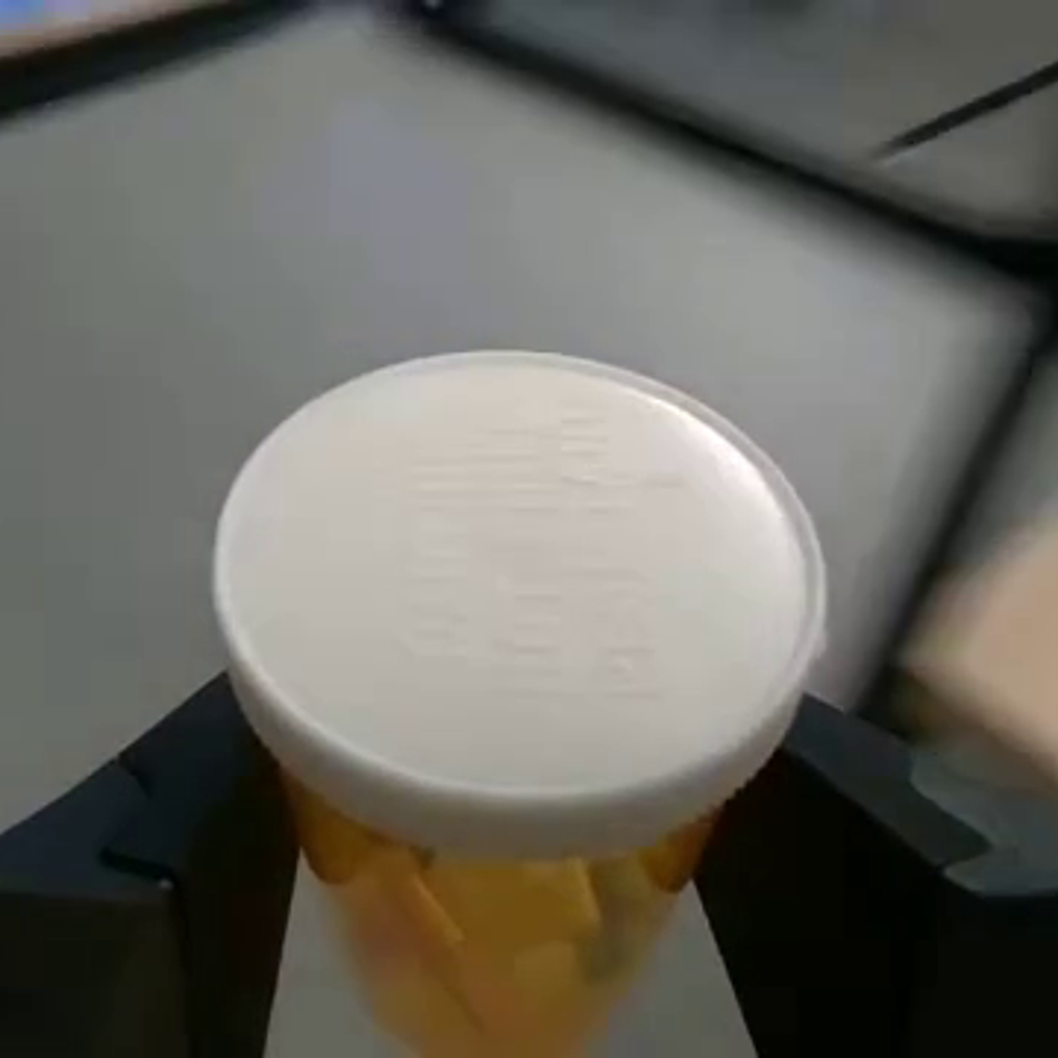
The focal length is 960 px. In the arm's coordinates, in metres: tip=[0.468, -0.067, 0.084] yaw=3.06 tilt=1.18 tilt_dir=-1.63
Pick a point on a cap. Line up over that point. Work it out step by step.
Cap: pixel (515, 603)
Going straight down, the gripper lands at: (509, 688)
Offset right in the picture ≈ 0.000 m
Offset up in the picture ≈ -0.017 m (as if seen from straight overhead; perspective puts the point's pixel above the landing spot)
Picture right, in the arm's axes = (cos(yaw), sin(yaw)) = (cos(3.06), sin(3.06)) = (-0.997, 0.082)
Picture up, in the arm's axes = (-sin(yaw), cos(yaw)) = (-0.082, -0.997)
Move = offset right * picture right + offset up * picture up = 0.000 * (-0.997, 0.082) + (-0.017) * (-0.082, -0.997) = (0.001, 0.017) m
New position = tip + move = (0.468, -0.067) + (0.001, 0.017) = (0.469, -0.050) m
Distance to move = sqrt(0.001^2 + 0.017^2) = 0.017 m
Lined up already (within 0.02 m)? 0.017 < 0.02, so yes
